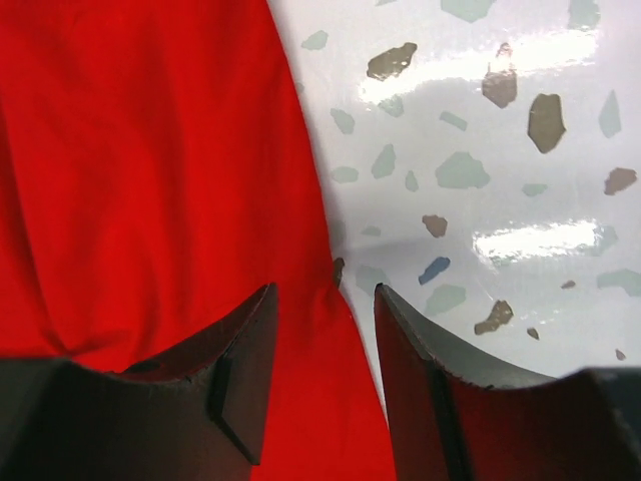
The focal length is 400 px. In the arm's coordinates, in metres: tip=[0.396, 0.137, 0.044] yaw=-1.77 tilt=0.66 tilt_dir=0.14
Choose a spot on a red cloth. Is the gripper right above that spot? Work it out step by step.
Red cloth: pixel (161, 192)
Spot straight below the gripper: (342, 269)
Offset right in the picture: about -0.083 m
Offset up in the picture: about 0.033 m
Picture right, in the arm's axes = (cos(yaw), sin(yaw)) = (cos(-1.77), sin(-1.77)) = (-0.198, -0.980)
Picture up, in the arm's axes = (-sin(yaw), cos(yaw)) = (0.980, -0.198)
Move = offset right * picture right + offset up * picture up = -0.083 * (-0.198, -0.980) + 0.033 * (0.980, -0.198) = (0.049, 0.075) m
New position = tip + move = (0.396, 0.137) + (0.049, 0.075) = (0.445, 0.212) m
Distance to move = sqrt(0.049^2 + 0.075^2) = 0.090 m
Lined up (within 0.02 m)? 0.090 >= 0.02, so no
